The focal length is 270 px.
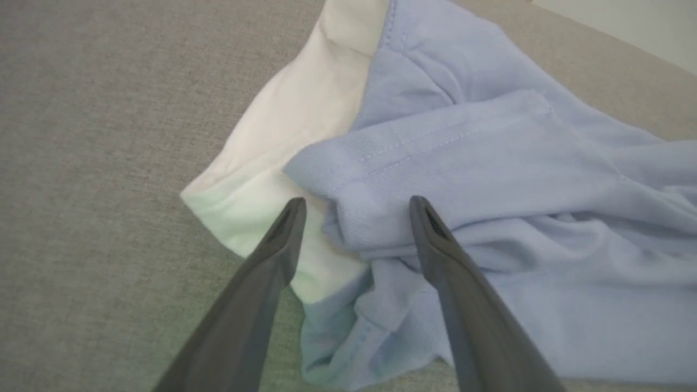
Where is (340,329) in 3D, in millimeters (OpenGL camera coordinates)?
(-3, -58, -106)

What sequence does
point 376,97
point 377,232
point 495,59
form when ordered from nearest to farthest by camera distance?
point 377,232 → point 376,97 → point 495,59

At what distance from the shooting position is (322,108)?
0.14m

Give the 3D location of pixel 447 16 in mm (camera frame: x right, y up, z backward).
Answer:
(57, 96, -148)

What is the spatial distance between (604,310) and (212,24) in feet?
0.90

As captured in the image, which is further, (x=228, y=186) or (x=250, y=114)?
(x=250, y=114)

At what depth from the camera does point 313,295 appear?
10.4 cm

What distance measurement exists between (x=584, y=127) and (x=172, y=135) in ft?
0.84

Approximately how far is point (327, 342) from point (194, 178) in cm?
9.3

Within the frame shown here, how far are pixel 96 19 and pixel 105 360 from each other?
0.19m

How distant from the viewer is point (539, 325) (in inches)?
4.54

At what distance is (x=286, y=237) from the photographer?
84mm

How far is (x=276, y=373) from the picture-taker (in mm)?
102

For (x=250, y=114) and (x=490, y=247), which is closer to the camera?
(x=490, y=247)

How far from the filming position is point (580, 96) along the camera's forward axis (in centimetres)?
20.3

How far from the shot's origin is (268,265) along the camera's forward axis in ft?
0.24

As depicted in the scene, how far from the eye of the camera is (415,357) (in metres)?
0.10

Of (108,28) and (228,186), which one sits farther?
(108,28)

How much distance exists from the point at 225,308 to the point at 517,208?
0.379 ft

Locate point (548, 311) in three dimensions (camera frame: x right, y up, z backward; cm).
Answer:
(9.4, -5.9, -12.0)

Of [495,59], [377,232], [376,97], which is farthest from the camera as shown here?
[495,59]

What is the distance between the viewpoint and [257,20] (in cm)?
17.3

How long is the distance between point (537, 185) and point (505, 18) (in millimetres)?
204
